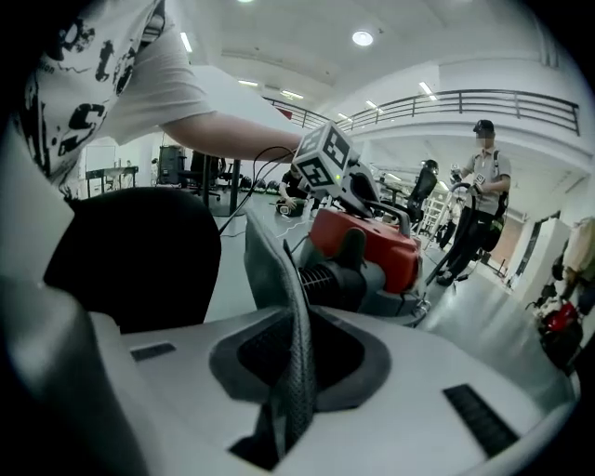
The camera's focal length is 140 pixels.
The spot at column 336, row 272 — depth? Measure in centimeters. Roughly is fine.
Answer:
~16 cm
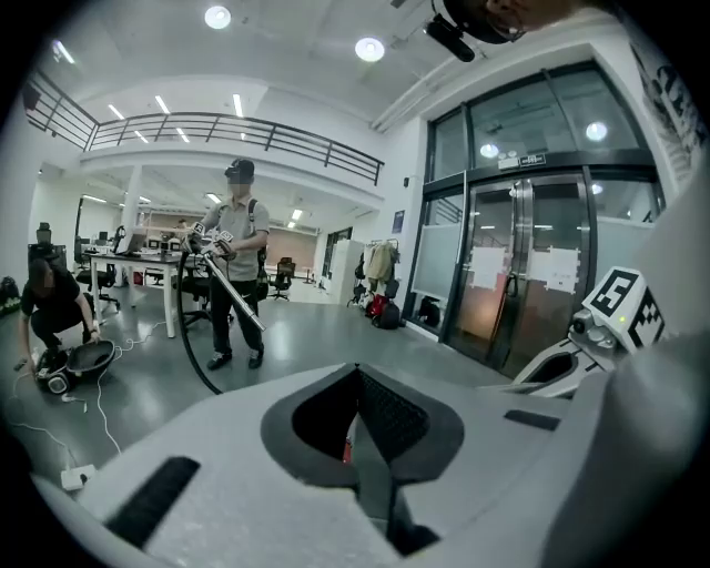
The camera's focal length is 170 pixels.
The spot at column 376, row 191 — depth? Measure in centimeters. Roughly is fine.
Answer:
~364 cm
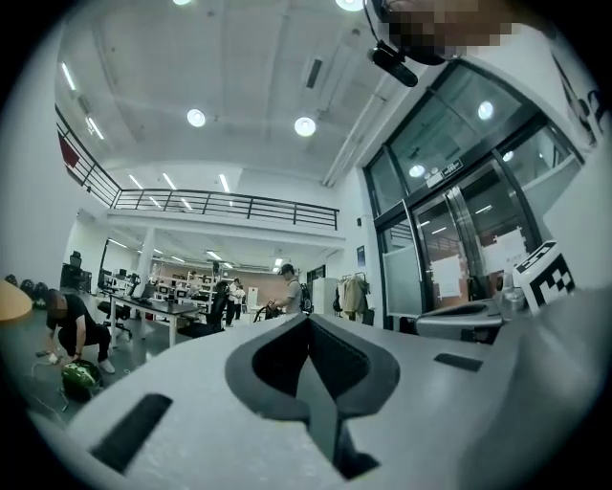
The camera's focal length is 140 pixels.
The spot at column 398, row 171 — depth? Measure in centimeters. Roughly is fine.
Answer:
~264 cm
